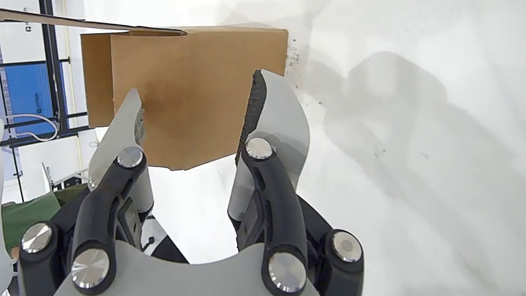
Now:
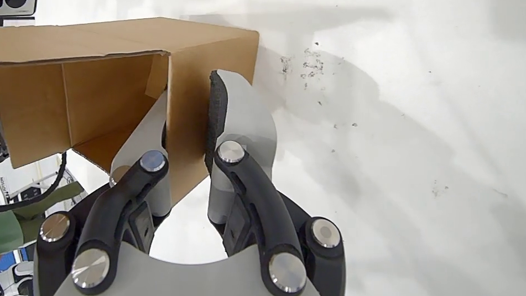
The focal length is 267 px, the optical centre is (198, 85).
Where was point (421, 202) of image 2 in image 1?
[379, 162]
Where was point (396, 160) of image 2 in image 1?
[360, 129]
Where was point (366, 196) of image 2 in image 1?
[341, 160]
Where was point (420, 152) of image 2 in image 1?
[377, 122]
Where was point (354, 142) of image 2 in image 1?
[332, 116]
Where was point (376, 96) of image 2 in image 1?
[346, 79]
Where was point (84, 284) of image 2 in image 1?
on the gripper
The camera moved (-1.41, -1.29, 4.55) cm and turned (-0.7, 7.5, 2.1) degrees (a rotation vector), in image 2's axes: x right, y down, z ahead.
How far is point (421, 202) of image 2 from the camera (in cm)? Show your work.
Same point in image 1: (379, 162)
Lens distortion: too large to triangulate
Estimated depth ≈ 10.4 cm
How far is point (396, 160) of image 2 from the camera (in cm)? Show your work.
Same point in image 1: (360, 129)
Lens distortion: too large to triangulate
Estimated depth ≈ 11.0 cm
